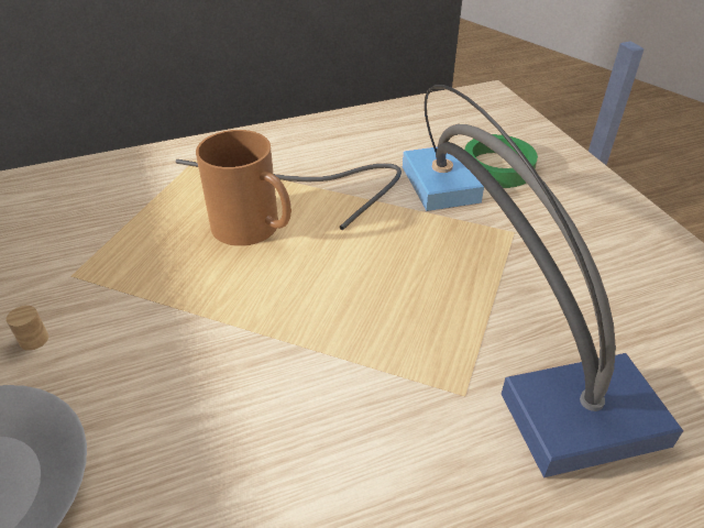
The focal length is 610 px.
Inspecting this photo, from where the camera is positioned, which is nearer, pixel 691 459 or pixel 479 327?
pixel 691 459

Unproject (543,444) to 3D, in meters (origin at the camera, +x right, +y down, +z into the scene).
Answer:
(0.155, 0.146, 0.494)

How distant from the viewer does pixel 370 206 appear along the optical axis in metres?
0.777

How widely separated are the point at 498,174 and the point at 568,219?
333 mm

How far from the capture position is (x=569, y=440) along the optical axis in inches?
19.55

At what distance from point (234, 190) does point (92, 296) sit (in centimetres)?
19.0

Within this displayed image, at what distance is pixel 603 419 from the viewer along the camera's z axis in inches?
20.12

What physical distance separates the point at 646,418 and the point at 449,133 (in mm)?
351

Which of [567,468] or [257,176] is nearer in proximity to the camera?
[567,468]

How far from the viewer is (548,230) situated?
0.745 metres

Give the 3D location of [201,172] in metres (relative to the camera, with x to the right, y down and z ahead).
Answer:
(-0.165, -0.101, 0.673)

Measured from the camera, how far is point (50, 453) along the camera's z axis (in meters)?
0.511

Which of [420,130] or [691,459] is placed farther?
[420,130]

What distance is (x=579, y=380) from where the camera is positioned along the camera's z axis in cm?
54.2

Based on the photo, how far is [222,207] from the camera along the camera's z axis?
68.8 cm

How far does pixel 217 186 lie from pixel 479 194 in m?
0.325

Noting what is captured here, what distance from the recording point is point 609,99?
76.79 inches
